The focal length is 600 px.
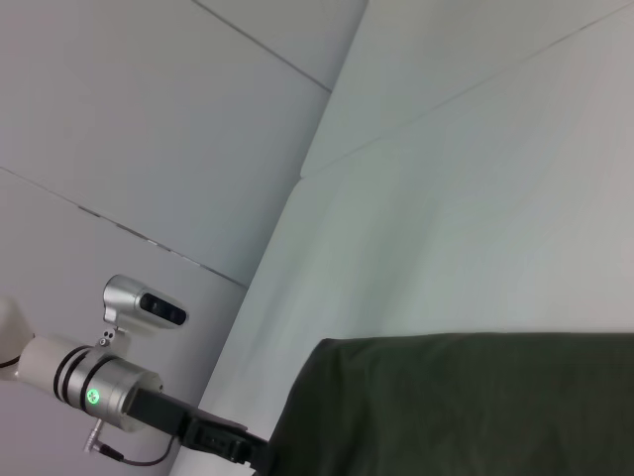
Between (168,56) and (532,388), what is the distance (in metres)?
0.901

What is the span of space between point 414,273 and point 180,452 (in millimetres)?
567

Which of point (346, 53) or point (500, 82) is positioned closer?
point (500, 82)

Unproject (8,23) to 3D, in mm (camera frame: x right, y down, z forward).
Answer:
(-492, -341, 947)

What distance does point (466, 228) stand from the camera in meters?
0.535

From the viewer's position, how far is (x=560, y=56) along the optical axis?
1.755 feet

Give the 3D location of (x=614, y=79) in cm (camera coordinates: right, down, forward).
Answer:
(21.9, -12.1, 45.6)

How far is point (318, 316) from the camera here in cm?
72.1

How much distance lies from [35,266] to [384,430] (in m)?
0.715

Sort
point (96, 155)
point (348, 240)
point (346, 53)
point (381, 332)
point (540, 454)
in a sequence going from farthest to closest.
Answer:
point (346, 53)
point (96, 155)
point (348, 240)
point (381, 332)
point (540, 454)

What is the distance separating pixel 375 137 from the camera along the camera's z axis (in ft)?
2.746

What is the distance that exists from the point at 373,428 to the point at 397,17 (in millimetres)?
758

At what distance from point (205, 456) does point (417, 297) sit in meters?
0.447

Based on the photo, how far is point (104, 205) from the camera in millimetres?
1003

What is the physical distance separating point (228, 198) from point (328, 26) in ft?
1.324

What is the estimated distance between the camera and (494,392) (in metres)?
0.378

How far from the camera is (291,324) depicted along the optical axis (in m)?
0.785

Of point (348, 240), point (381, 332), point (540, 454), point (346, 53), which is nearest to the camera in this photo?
point (540, 454)

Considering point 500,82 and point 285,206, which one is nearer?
point 500,82

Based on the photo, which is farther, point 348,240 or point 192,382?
point 192,382

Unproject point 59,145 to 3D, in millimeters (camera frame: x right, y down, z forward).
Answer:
(-424, -154, 977)

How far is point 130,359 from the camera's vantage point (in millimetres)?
1008

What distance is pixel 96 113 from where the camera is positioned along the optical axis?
3.288ft
